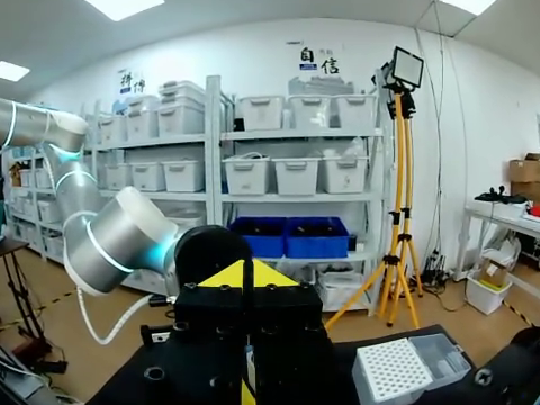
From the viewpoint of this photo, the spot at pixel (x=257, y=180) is 4.9 feet away.
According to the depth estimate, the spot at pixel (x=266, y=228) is 6.6 feet from the camera.
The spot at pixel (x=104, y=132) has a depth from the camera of 5.4 feet.
